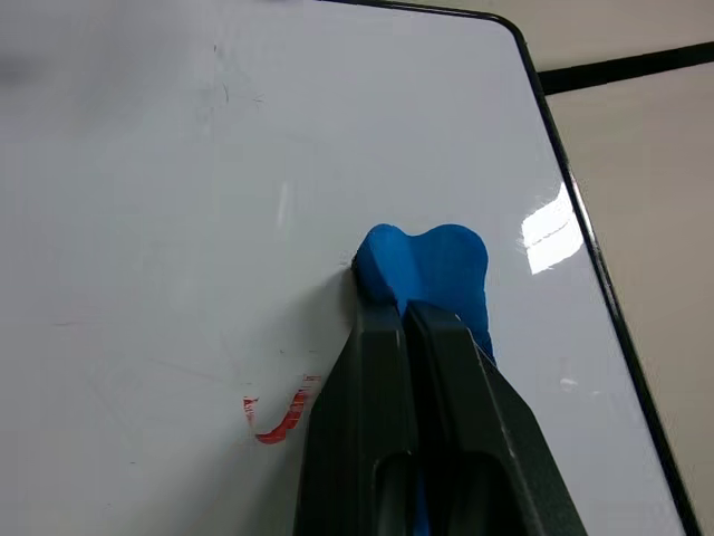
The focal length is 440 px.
Query: Depth reading at the drawings at column 295, row 411? No need to be exact. Spell it out.
Result: Four inches.
Query: please estimate depth for the spot at pixel column 127, row 250
No need to be exact. Spell it out.
Result: Four inches.
Query: Depth reading at the spot at pixel column 290, row 341? No need to be exact. Spell it out.
Result: Four inches.
Query: How far is the spot at pixel column 316, row 158 from me, looking through this camera? No need to be exact. Spell it out.
Result: Five inches.
Query: Which is closer to where the photo was taken from, the spot at pixel column 436, row 392 or the spot at pixel column 569, row 367?
Result: The spot at pixel column 436, row 392.
Query: Check whether the distance from the camera to the spot at pixel column 430, row 313 exceeds 6 inches. Yes or no?
Result: No.
Query: Give me the range from the camera to the spot at pixel column 521, row 250. No need to be exact. Spell it out.
Result: Five inches.
Query: Judging from the image, how far is the spot at pixel column 290, row 341 from the spot at pixel column 127, row 250? No need to be exact. Spell it out.
Result: Two inches.
